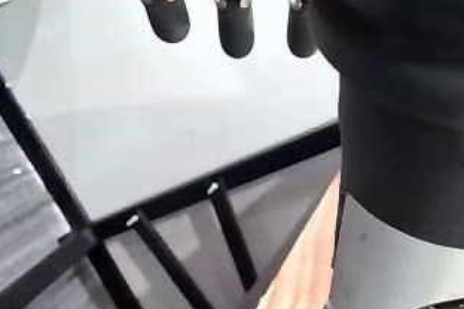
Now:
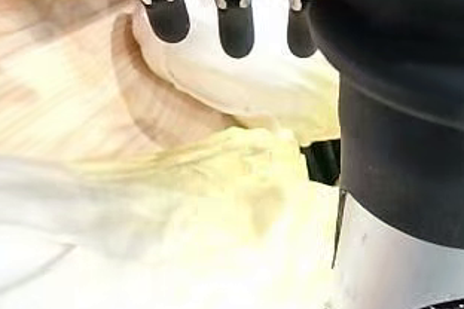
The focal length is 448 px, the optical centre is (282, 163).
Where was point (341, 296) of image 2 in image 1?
on the gripper
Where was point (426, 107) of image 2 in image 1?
on the gripper
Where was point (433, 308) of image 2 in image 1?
on the gripper
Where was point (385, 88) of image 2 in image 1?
on the gripper
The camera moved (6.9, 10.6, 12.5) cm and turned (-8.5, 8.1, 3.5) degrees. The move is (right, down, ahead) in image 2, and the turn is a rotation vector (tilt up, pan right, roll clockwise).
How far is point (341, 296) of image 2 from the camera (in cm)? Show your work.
In image 1: it moves with the camera, so can't triangulate
Depth by eye ≈ 9.4 cm
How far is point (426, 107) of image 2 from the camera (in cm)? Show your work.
In image 1: it moves with the camera, so can't triangulate
Depth by eye ≈ 6.1 cm
